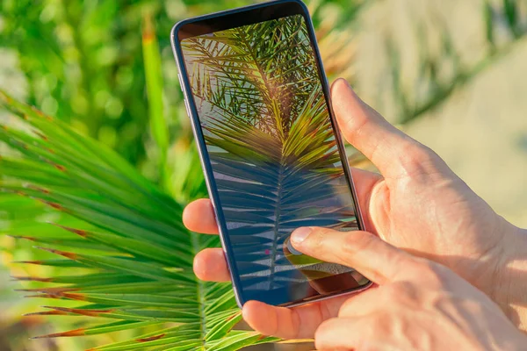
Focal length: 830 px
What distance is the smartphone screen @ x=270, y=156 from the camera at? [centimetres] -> Estimated at 40.6 cm.
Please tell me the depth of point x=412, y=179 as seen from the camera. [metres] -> I'd estimate 0.399 m.
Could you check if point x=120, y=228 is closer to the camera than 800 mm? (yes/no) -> yes
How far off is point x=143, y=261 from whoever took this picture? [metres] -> Somewhere near 0.398 m.
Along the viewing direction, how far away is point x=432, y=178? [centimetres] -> I'd estimate 39.8 cm.
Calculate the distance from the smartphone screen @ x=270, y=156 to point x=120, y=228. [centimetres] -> Best guess: 8.0 cm.
